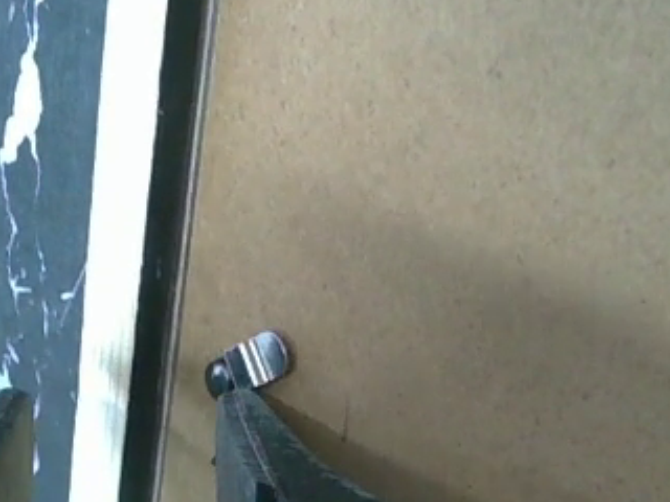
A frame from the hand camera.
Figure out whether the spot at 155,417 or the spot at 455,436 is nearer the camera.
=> the spot at 455,436
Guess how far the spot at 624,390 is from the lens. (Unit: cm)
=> approx. 11.6 cm
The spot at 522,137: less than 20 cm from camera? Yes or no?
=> yes
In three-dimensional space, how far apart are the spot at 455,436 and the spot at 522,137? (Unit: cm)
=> approx. 4.1 cm
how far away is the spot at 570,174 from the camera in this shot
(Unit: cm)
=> approx. 11.7 cm
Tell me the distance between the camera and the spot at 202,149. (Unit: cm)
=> approx. 15.0 cm
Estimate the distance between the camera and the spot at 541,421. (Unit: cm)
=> approx. 12.2 cm
